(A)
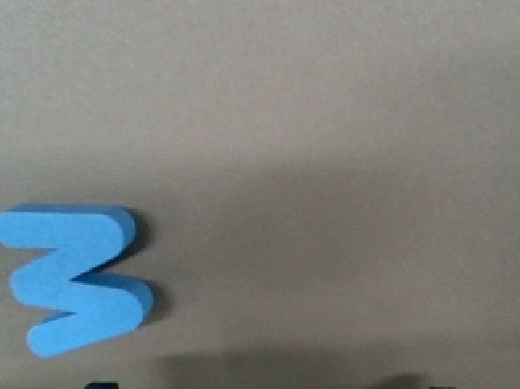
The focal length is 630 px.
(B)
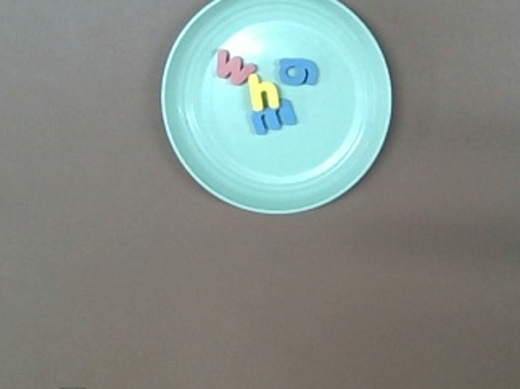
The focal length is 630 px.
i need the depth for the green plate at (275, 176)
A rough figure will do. approx. 57 cm
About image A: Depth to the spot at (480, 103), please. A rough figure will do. approx. 14 cm
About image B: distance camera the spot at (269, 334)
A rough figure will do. approx. 62 cm
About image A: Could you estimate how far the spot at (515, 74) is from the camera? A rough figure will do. approx. 14 cm
